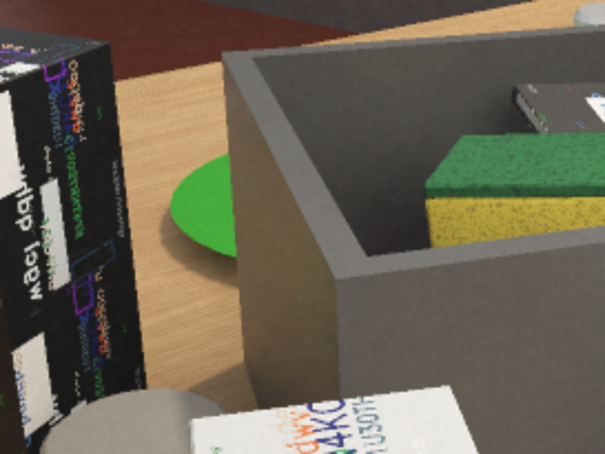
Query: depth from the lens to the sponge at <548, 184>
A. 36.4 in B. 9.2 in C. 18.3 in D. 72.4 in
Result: C
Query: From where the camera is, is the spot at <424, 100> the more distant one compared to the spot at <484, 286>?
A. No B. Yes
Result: B
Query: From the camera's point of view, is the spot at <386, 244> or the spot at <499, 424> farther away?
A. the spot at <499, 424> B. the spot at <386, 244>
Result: B
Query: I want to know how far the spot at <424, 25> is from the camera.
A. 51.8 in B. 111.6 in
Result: A
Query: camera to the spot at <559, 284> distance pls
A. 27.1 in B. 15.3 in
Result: B
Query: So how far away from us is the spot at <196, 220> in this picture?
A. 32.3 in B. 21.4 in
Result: A
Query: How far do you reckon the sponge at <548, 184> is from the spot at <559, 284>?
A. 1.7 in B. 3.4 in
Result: B
